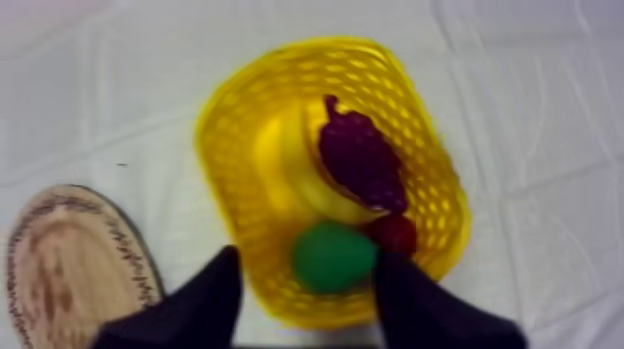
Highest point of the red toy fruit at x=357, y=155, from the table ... 5 cm
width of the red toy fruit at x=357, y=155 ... 6 cm
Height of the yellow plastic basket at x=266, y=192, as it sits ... 10 cm
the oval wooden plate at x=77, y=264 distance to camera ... 37 cm
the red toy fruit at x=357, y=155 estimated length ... 11 cm
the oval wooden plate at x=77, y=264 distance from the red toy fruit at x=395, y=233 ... 38 cm
